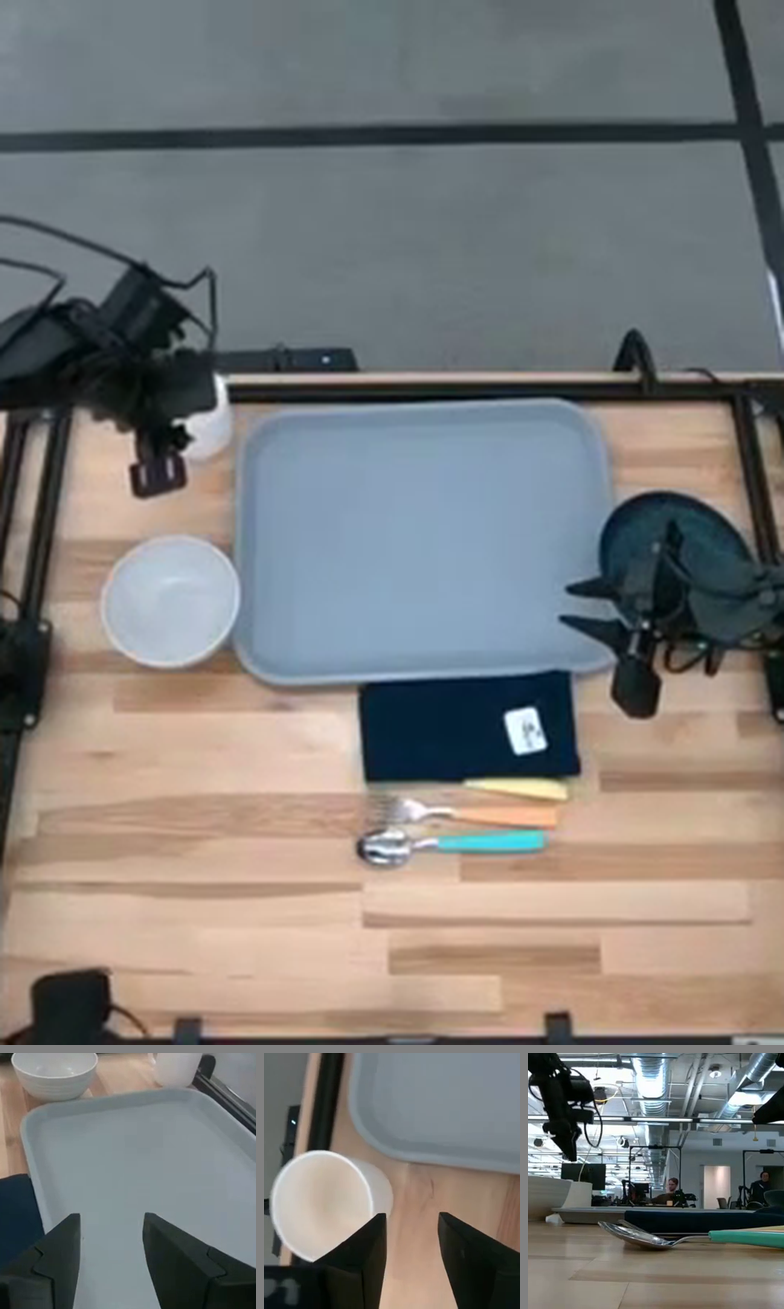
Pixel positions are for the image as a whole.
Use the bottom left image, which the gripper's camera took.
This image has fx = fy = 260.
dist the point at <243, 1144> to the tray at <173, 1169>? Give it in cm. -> 13.6
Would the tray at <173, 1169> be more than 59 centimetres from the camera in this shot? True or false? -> False.
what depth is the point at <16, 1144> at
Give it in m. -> 0.393
